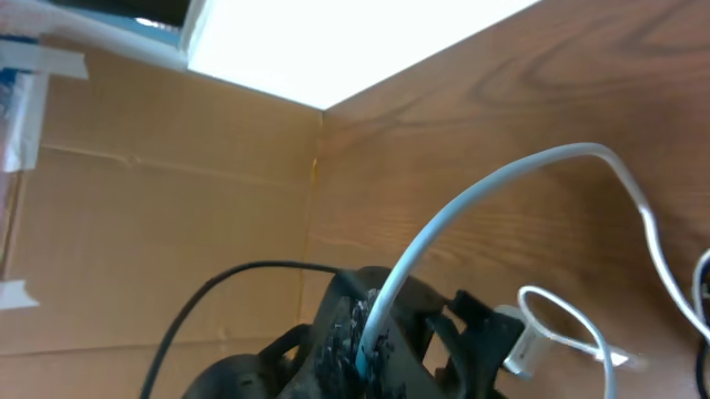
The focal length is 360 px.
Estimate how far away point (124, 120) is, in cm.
73.0
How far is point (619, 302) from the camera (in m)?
0.35
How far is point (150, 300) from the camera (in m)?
0.74
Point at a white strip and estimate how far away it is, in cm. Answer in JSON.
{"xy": [16, 299], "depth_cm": 63.4}
